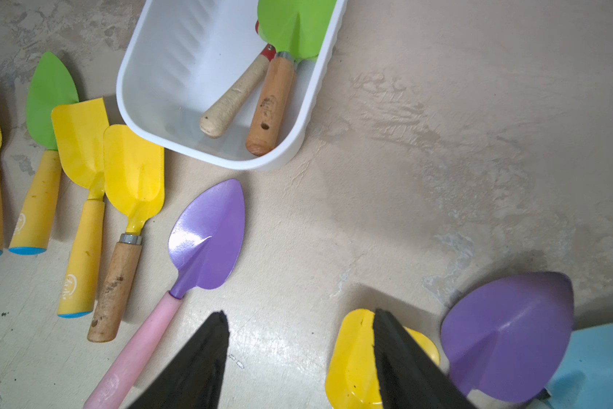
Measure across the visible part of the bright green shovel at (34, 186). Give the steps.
Real size ~ 20.2 cm
Edge pixels: (20, 254), (60, 61)
Apparent size = sqrt((60 - 20)**2 + (254 - 61)**2) = 197 px
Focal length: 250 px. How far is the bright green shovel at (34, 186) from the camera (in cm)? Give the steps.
Distance = focal length * real size / apparent size = 250 * 20.2 / 197 = 25.6 cm
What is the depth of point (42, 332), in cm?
25.9
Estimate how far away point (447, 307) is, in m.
0.207
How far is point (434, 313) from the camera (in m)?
0.208
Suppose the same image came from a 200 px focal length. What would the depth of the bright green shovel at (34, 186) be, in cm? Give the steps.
Distance = focal length * real size / apparent size = 200 * 20.2 / 197 = 20.5 cm
